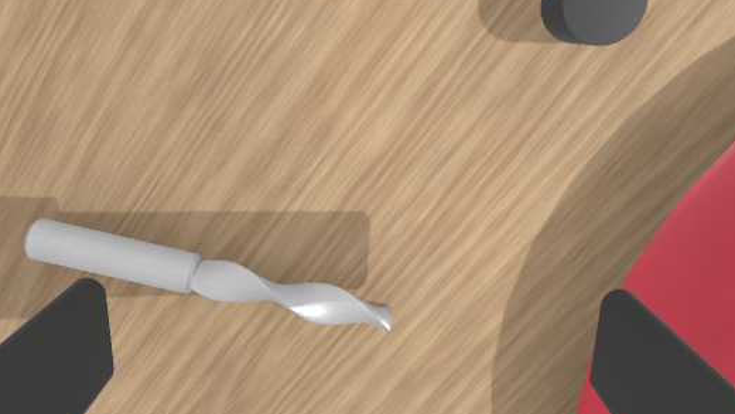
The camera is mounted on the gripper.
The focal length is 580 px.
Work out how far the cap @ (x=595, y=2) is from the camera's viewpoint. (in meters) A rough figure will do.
0.13 meters from the camera.
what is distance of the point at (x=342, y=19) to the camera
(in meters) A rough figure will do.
It's 0.15 meters away.
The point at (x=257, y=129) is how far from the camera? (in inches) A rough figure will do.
Roughly 6 inches.
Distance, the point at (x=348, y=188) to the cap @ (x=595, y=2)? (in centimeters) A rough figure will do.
~8 centimeters
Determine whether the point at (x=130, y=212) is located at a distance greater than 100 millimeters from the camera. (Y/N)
Y.
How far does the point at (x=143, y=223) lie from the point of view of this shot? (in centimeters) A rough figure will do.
17 centimeters or so.
